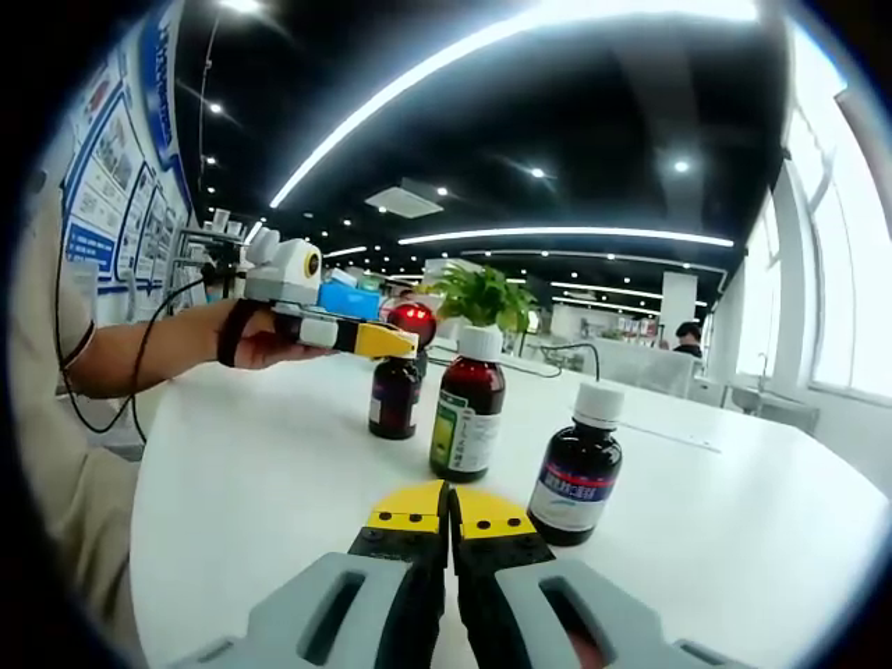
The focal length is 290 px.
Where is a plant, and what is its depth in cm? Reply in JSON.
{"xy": [484, 298], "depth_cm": 92.2}
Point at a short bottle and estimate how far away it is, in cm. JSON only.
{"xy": [397, 377], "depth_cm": 25.9}
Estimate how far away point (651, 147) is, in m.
1.882
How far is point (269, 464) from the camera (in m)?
0.167
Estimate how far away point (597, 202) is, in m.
3.149
